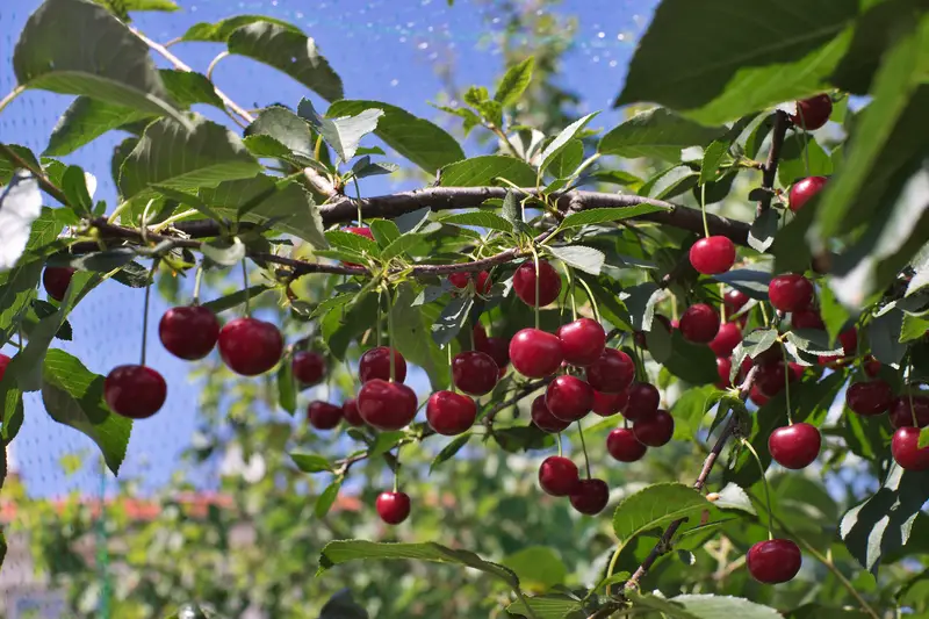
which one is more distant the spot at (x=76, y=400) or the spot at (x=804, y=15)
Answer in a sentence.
Measured from the camera, the farther of the spot at (x=76, y=400) and the spot at (x=804, y=15) is the spot at (x=76, y=400).
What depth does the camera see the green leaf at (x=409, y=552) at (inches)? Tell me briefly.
The depth of the green leaf at (x=409, y=552) is 19.5 in.
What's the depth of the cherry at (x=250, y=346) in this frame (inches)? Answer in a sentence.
The cherry at (x=250, y=346) has a depth from the camera of 18.1 in.
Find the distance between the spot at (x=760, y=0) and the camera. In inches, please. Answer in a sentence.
From the viewpoint of this photo, the spot at (x=760, y=0) is 13.6 in away.
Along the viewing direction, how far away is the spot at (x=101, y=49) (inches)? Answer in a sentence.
The range from the camera to the spot at (x=101, y=49) is 16.3 in.
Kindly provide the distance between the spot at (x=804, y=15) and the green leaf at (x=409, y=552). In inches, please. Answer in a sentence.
In the real scene, the spot at (x=804, y=15) and the green leaf at (x=409, y=552) are separated by 9.4 in, point to point.
